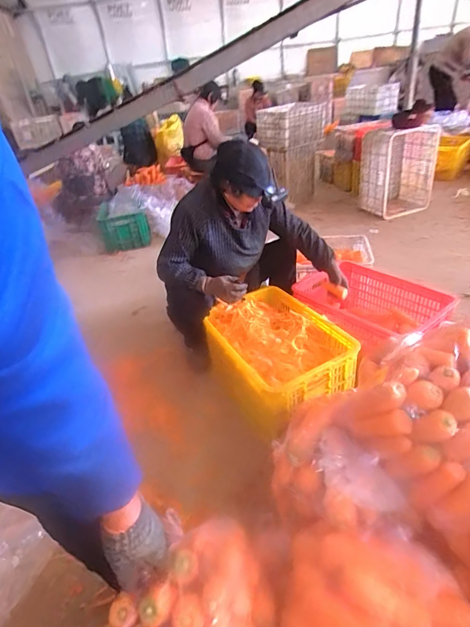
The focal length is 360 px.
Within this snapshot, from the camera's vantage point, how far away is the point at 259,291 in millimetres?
1496

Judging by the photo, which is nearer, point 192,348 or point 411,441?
point 411,441

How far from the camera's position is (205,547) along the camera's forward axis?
585 mm

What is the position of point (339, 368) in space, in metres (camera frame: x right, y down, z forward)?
(0.333, 0.174, 1.145)

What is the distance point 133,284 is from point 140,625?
2240 mm

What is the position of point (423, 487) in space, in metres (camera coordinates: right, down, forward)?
(0.303, 0.280, 0.581)

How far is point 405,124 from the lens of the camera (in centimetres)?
244.5

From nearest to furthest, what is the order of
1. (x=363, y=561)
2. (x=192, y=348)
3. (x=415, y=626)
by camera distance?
(x=415, y=626)
(x=363, y=561)
(x=192, y=348)

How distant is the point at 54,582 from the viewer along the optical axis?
963mm

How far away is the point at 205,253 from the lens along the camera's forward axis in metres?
1.288

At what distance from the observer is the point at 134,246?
8.954 ft

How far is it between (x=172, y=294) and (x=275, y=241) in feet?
1.651

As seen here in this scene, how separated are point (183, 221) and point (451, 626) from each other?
119.5 centimetres

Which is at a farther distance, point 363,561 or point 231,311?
point 231,311

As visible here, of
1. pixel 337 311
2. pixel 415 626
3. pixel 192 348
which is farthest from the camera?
pixel 192 348

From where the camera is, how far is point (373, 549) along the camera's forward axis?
54.5 cm

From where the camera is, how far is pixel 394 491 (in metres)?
0.604

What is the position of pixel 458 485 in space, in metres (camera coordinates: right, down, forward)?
(0.339, 0.262, 0.549)

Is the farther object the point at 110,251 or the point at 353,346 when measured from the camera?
the point at 110,251

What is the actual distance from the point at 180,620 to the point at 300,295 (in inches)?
44.27

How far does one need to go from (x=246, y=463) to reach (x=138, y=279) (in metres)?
1.777

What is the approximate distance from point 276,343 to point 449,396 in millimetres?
710

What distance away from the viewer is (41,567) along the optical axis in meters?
0.987
